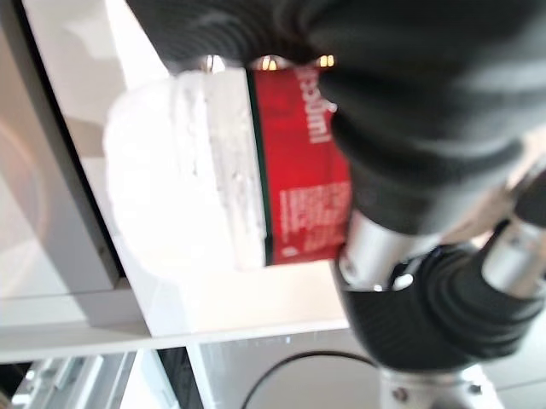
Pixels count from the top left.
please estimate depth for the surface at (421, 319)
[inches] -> 4.9 in.
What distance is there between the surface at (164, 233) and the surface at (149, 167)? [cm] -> 1.9 cm.
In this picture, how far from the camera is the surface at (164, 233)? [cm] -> 8.0 cm.
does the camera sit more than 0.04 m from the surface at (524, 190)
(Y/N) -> Y.
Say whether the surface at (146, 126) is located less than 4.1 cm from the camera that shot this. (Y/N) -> N.
